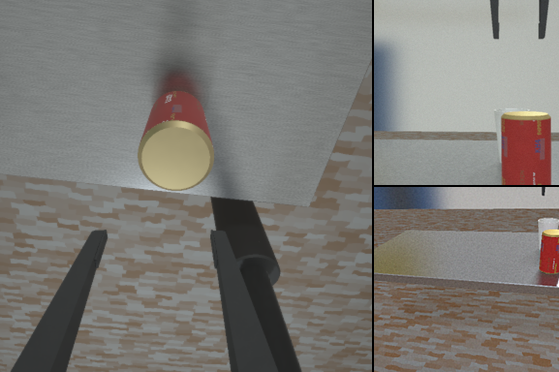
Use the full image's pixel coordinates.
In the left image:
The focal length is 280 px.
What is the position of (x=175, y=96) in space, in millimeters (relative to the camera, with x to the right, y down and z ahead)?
(-12, -96, 301)

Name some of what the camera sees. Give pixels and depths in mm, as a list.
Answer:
- can (176, 143): 232 mm

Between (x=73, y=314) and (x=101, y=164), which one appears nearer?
(x=73, y=314)

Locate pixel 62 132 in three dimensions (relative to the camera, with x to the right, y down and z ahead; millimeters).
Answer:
(-156, -68, 351)

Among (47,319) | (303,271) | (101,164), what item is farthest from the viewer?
(303,271)

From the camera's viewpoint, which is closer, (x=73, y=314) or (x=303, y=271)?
(x=73, y=314)

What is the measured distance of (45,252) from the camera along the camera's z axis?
1.414m

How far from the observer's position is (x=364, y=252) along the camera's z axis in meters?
1.437

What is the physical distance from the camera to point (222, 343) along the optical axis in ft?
5.969

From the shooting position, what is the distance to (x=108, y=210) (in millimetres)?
1288

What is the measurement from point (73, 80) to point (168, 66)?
11.0 cm

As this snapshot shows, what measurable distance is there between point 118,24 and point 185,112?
13.2 cm

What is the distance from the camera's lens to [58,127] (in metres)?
0.348

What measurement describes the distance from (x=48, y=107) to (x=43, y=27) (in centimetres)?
8.5

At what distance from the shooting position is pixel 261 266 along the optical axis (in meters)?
0.444

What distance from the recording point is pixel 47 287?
1.543m

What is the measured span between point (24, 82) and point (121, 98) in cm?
11.2

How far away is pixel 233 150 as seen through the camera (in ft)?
1.206
